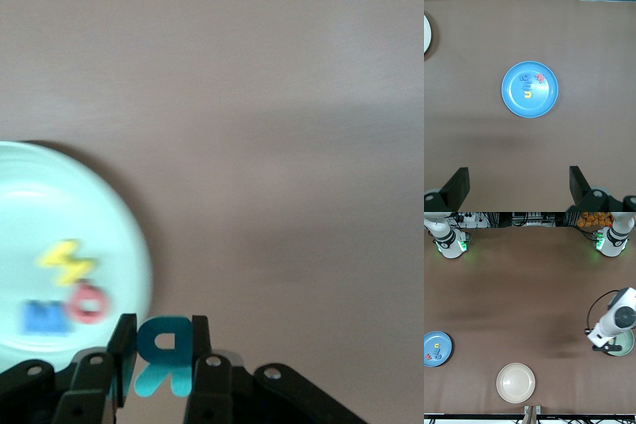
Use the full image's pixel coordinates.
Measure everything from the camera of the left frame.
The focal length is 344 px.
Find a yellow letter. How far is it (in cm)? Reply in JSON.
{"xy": [66, 261], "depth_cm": 27.3}
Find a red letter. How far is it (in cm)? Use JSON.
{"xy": [87, 304], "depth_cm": 28.5}
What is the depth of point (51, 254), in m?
0.273
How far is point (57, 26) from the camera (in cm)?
24.0
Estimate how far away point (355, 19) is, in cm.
23.1
